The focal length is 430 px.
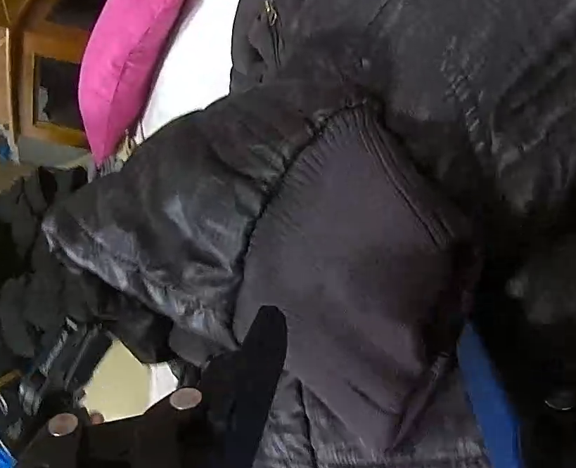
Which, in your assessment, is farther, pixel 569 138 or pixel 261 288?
pixel 261 288

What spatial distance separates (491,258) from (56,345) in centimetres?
30.4

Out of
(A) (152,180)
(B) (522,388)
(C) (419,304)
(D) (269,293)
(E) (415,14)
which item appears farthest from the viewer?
(A) (152,180)

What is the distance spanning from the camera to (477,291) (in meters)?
0.11

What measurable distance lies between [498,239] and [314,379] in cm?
8.1

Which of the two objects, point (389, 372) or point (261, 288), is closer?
point (389, 372)

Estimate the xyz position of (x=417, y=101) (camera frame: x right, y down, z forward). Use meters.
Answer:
(0.040, -0.042, 0.127)

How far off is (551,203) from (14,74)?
1.14 meters

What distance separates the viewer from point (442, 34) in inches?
4.58

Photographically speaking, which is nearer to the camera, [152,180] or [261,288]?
[261,288]

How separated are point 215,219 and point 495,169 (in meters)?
0.10

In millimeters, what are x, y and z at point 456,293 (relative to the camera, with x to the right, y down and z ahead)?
(44, 16, 107)

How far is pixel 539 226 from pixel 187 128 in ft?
0.50

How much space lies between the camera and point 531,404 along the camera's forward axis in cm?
6.7

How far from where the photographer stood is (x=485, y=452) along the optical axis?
0.10m

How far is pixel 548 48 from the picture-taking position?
8.2cm

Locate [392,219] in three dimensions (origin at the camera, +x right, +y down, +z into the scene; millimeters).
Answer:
(28, -4, 116)

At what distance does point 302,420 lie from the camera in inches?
7.22

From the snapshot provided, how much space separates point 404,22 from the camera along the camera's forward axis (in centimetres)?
13.5

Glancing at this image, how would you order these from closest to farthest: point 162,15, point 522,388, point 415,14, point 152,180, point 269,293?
point 522,388 → point 415,14 → point 269,293 → point 152,180 → point 162,15

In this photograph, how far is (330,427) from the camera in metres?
0.16

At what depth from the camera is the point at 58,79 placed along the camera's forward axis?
0.93 meters
